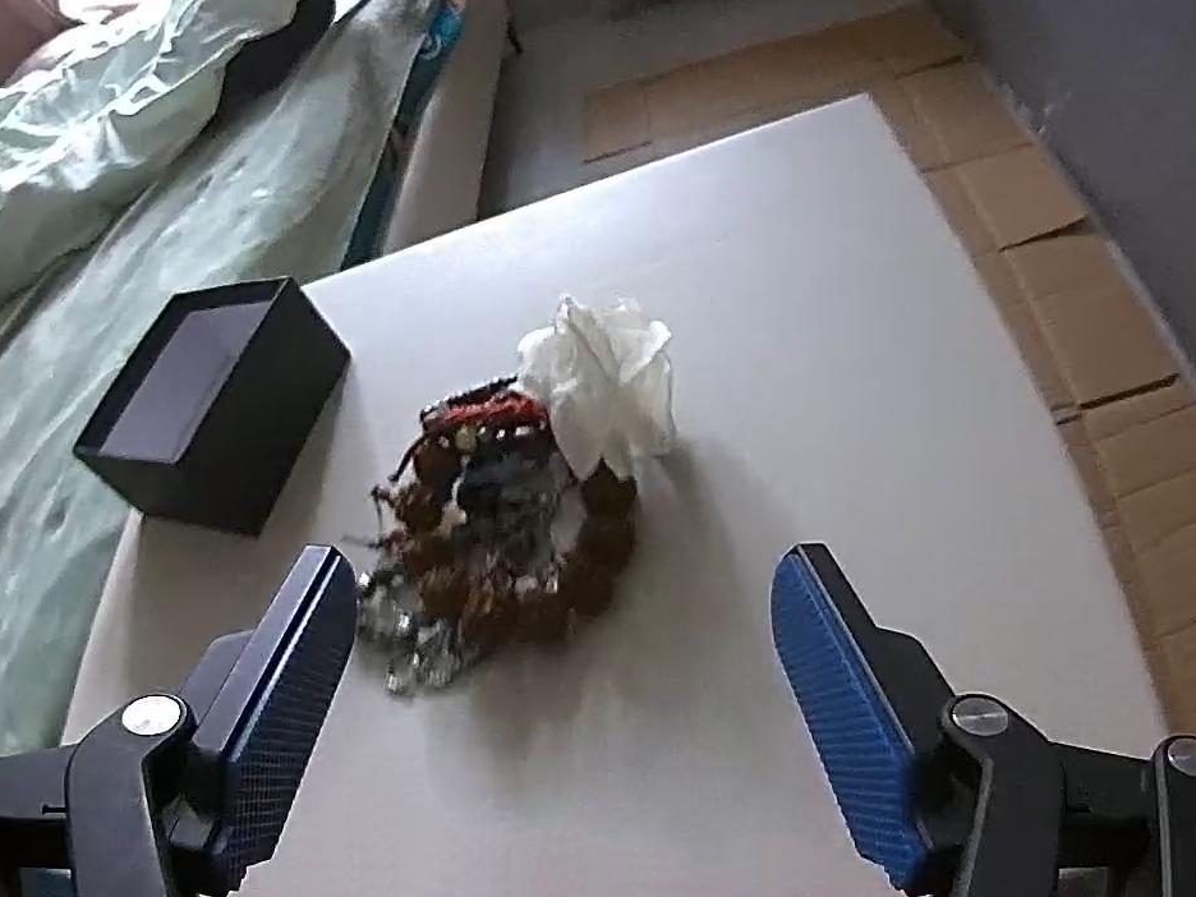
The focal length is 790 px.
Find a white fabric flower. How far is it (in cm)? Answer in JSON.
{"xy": [606, 373], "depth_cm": 25.2}
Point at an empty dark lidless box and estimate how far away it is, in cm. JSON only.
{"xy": [216, 406], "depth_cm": 32.7}
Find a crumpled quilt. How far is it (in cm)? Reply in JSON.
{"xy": [35, 169], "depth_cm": 77.3}
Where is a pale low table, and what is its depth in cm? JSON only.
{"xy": [803, 373], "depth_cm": 28.4}
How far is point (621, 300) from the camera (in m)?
0.35
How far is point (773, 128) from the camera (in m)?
0.39
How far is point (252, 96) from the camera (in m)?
0.84
